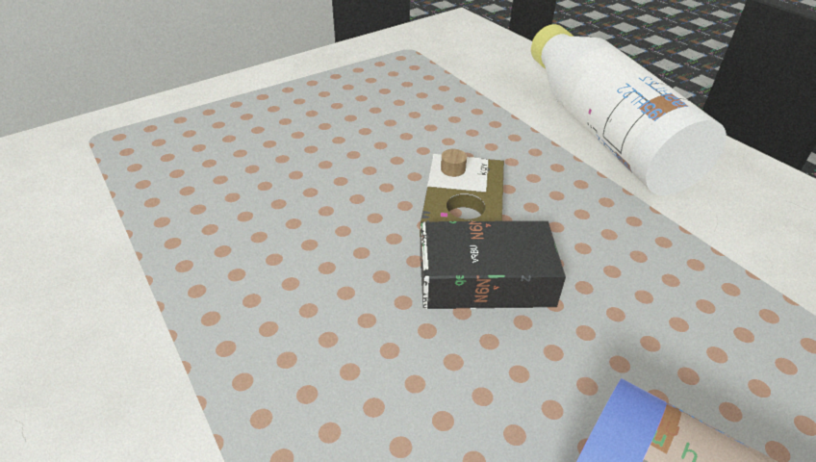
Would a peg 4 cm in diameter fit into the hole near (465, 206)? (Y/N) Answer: N
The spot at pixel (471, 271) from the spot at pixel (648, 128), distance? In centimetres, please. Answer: 14
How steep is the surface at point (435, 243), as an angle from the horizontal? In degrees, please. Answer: 0
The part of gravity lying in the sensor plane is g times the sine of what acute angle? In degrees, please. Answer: 48
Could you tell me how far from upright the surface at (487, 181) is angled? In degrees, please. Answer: 90
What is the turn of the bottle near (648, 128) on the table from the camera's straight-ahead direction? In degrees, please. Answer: 19
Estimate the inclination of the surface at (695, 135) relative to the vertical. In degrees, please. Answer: 0
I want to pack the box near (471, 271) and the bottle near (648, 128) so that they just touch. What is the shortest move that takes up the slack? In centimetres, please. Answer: 7
